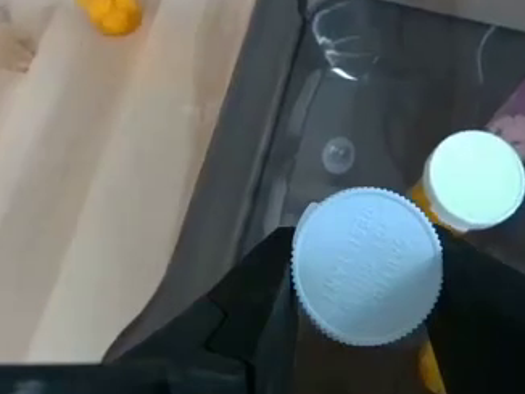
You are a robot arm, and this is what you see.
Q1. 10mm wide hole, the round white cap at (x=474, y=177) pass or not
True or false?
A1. False.

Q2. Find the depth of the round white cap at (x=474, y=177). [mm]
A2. 139mm.

